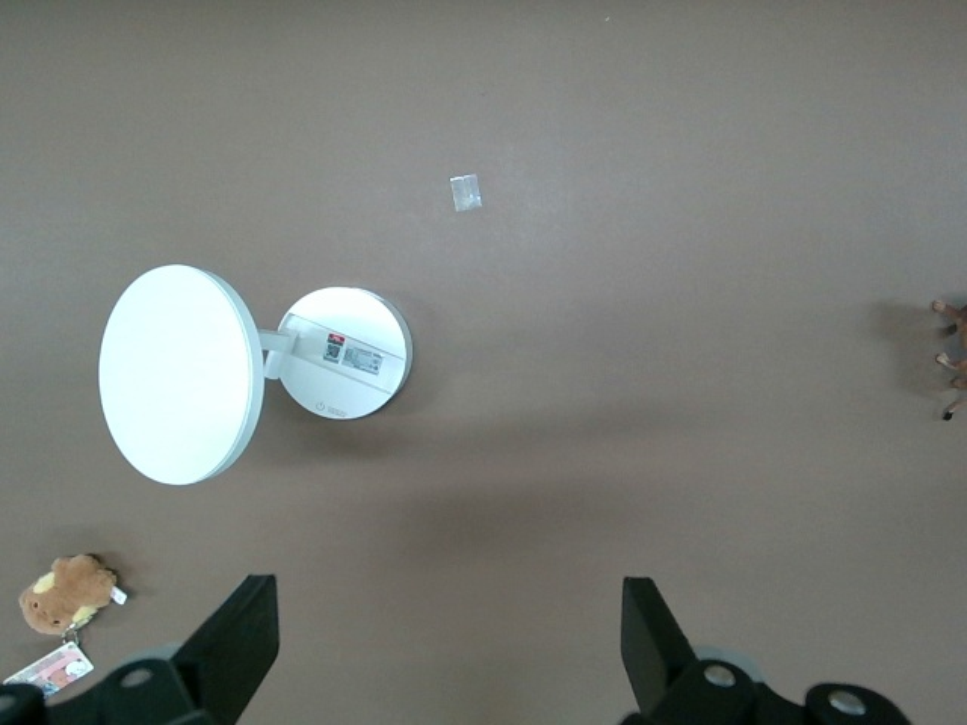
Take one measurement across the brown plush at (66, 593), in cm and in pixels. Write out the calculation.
Real span: about 5.7 cm
Edges: (47, 574), (90, 617)
Span in pixels = sqrt((90 - 47)^2 + (617 - 574)^2) = 61 px
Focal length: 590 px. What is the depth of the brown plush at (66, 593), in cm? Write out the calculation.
Depth = focal length * real span / span in pixels = 590 * 5.7 / 61 = 55.1 cm
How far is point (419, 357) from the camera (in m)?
0.546
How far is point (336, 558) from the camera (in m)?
0.570
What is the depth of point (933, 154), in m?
0.516
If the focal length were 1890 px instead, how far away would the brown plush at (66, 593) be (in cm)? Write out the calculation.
Depth = focal length * real span / span in pixels = 1890 * 5.7 / 61 = 176.6 cm
